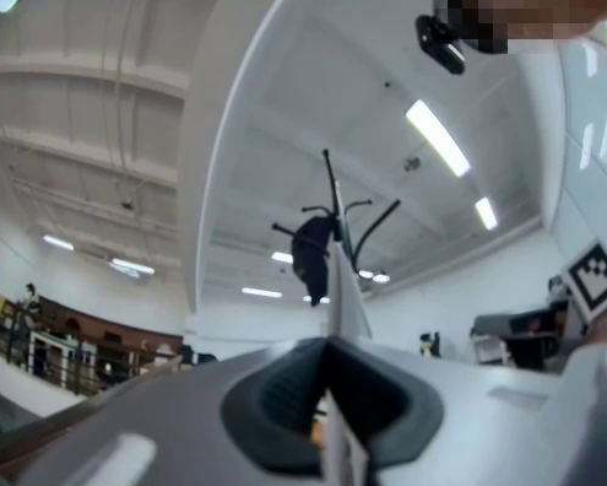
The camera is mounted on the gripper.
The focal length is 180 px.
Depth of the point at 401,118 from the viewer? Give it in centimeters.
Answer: Around 206.3cm.
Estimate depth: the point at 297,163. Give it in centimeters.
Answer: Around 277.6cm.
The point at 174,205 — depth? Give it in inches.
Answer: Around 128.0in.
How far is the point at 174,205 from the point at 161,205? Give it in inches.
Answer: Around 12.2in.
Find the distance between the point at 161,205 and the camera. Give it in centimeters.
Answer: Around 321.4cm.
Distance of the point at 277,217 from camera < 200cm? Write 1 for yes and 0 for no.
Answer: 0
